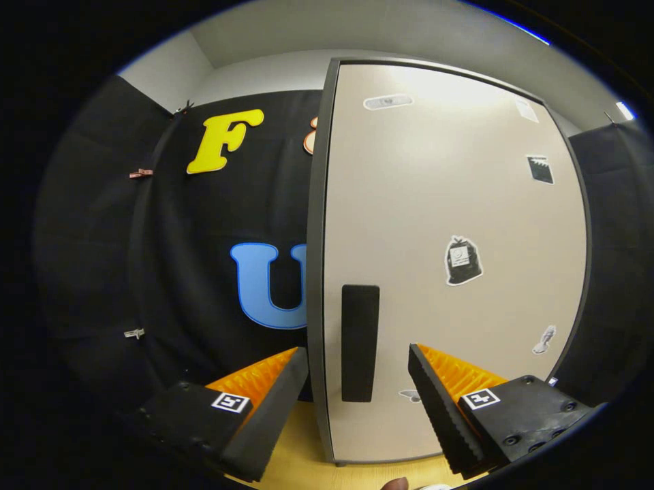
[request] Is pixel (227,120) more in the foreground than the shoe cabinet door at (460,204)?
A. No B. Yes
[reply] A
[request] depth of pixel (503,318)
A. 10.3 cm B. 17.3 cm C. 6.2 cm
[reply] B
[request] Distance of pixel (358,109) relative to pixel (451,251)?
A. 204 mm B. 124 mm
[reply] A
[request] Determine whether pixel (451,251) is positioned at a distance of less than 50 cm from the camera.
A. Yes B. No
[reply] A
